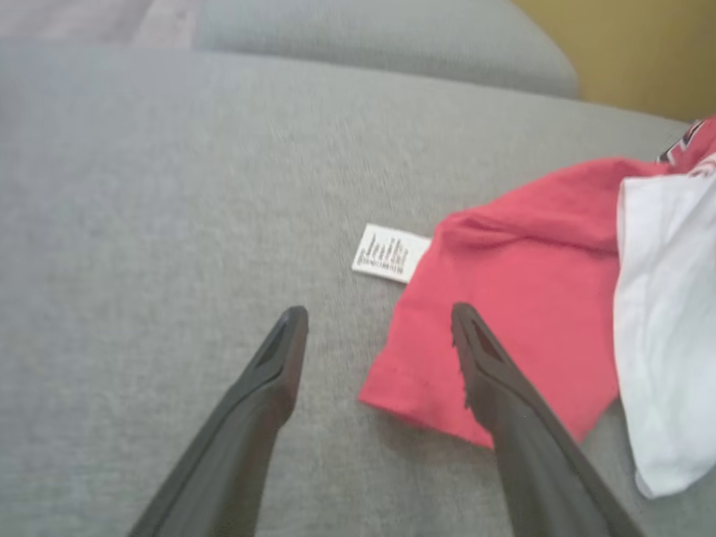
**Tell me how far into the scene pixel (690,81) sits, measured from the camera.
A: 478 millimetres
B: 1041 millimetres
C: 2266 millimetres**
A

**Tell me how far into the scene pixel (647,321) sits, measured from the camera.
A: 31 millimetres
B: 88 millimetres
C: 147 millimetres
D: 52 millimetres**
C

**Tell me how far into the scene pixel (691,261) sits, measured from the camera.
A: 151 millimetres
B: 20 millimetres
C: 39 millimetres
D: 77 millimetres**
A

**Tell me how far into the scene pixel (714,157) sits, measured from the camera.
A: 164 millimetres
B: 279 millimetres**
A

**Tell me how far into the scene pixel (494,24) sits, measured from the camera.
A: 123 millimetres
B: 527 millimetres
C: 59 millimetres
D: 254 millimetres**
B

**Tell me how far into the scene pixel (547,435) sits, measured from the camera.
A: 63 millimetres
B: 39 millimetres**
A

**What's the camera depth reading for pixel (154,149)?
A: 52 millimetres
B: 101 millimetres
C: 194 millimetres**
C

